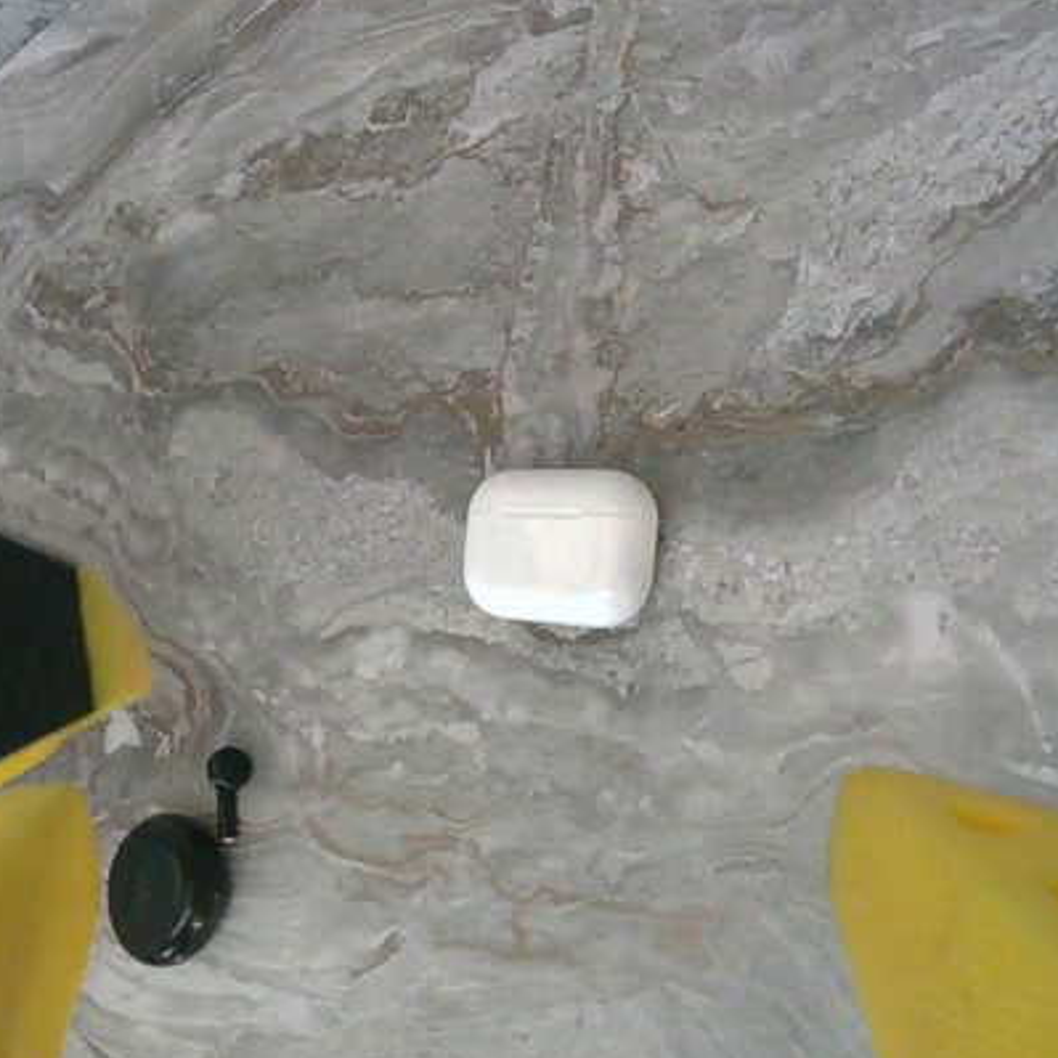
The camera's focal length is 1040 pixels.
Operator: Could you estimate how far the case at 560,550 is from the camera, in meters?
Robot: 0.294
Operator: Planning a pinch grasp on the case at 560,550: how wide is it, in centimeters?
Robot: 5.7
